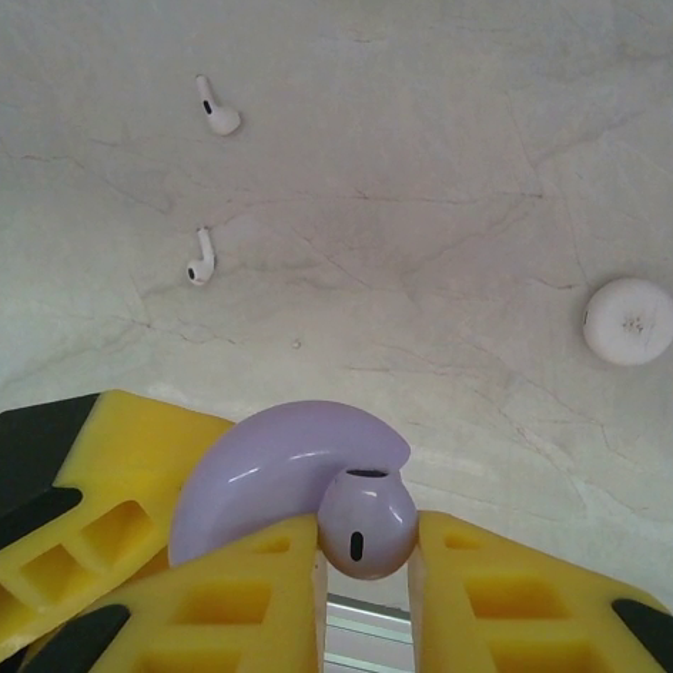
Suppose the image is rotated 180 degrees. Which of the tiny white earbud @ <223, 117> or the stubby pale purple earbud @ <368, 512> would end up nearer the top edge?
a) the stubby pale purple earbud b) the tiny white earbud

a

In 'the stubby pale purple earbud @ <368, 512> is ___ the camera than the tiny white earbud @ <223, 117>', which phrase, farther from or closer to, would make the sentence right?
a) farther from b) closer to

b

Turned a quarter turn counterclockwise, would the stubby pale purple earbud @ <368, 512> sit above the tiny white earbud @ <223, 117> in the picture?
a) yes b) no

a

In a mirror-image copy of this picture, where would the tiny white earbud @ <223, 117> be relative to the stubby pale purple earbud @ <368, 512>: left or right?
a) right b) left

a

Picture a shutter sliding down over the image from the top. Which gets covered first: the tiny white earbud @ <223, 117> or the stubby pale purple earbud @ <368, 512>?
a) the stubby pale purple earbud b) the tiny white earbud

b

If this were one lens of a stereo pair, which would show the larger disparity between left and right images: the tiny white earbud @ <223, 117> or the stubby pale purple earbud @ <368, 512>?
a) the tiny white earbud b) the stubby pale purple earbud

b

